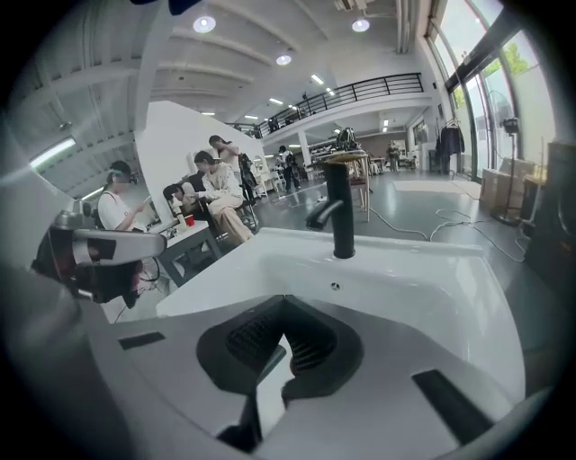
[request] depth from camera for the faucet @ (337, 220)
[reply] 23.6 centimeters
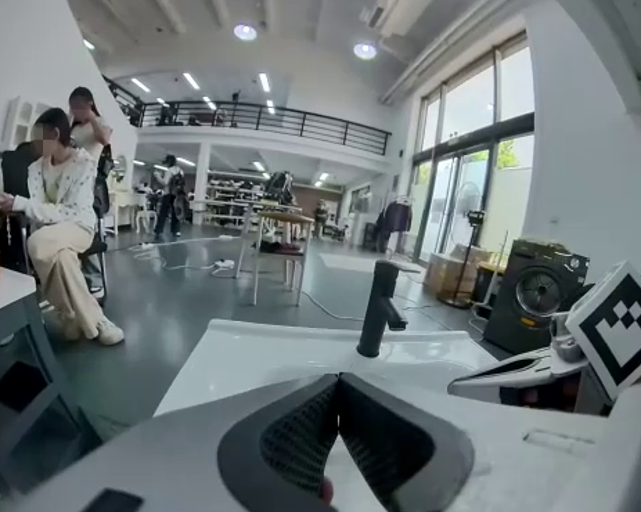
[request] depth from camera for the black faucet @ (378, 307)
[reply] 33.7 centimeters
